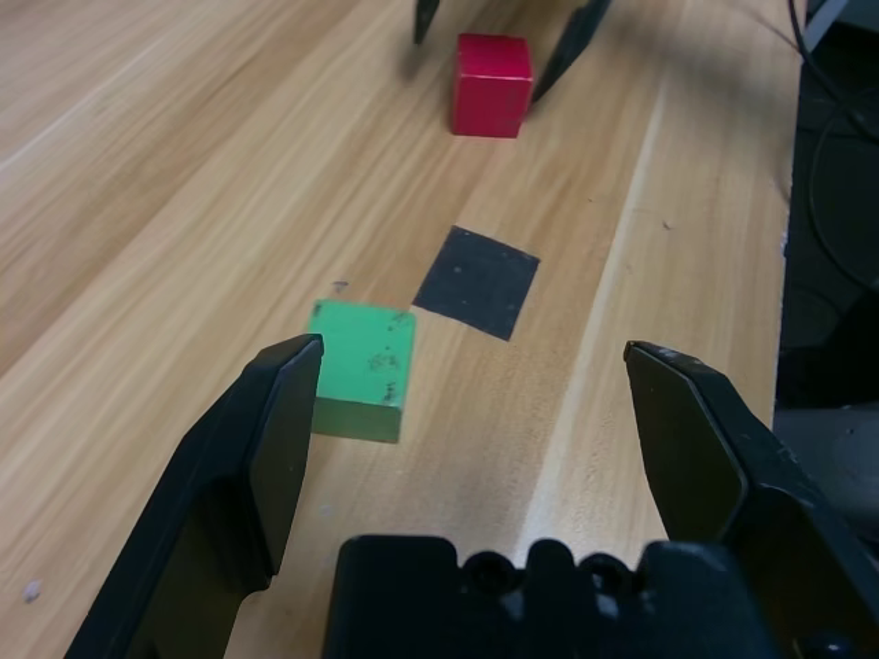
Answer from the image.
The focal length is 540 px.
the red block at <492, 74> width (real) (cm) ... 4.2
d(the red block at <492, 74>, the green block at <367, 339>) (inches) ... 6.9
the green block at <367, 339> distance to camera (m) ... 0.197
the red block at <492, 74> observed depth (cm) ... 28.7
